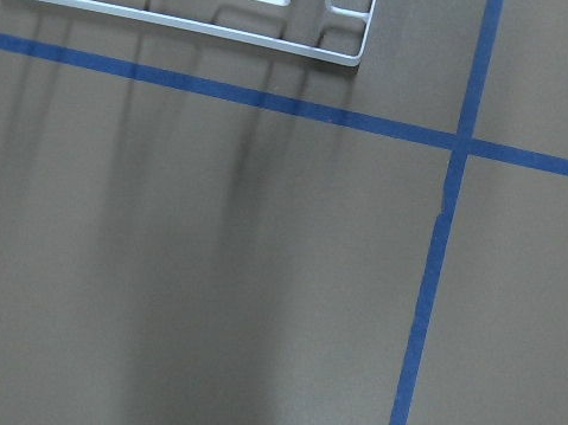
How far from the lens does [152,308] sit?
13.32 inches

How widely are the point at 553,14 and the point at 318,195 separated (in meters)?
0.18

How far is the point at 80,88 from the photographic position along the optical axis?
34.2 centimetres

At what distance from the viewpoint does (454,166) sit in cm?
33.0

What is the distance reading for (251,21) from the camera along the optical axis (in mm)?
336

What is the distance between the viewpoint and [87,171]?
34.2 cm

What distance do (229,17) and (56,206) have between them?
0.16 metres

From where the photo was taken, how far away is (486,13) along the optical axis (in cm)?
32.9

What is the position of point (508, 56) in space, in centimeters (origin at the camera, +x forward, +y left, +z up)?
(32.9, -13.6, 9.5)

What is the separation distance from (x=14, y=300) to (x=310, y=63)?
233mm

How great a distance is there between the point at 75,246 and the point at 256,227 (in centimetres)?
11.3

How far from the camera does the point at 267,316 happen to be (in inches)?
13.18

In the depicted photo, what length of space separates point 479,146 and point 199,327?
0.20 m

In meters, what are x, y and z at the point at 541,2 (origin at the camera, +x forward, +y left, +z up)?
(0.328, -0.156, 0.128)

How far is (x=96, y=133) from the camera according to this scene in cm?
34.1

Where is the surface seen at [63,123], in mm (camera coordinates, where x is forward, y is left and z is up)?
(343, 137, 55)

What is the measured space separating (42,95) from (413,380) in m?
0.29

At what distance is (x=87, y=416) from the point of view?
1.114 feet
